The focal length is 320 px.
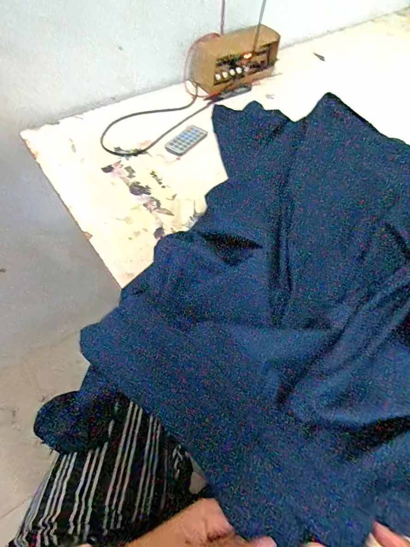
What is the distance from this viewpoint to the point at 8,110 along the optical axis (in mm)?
472

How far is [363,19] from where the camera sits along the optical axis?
2.983 ft

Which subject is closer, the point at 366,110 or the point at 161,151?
the point at 161,151

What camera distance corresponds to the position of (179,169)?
1.830ft

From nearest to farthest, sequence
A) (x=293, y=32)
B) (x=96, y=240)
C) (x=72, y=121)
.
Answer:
(x=96, y=240)
(x=72, y=121)
(x=293, y=32)

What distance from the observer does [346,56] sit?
2.694 ft

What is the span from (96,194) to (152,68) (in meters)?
0.329

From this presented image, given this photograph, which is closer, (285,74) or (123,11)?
(123,11)

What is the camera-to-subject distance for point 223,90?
680 millimetres

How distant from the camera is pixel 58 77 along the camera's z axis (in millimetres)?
525

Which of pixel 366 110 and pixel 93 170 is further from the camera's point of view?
pixel 366 110

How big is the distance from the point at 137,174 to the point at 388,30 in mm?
857

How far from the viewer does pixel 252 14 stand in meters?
0.688

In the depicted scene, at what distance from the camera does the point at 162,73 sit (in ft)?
2.235

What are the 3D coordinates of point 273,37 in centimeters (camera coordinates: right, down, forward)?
(14.5, -50.0, 68.9)

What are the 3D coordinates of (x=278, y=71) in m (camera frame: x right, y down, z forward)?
(0.166, -0.459, 0.738)

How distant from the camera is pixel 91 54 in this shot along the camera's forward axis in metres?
0.554

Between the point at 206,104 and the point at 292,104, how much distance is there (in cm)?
19.6

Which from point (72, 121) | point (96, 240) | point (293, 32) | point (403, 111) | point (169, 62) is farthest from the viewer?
point (293, 32)

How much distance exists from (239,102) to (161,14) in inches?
8.28

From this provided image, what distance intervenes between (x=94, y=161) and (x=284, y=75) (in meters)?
0.486

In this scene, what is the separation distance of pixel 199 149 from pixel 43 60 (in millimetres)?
269

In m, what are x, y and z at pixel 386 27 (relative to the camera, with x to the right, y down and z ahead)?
(0.496, -0.672, 0.890)
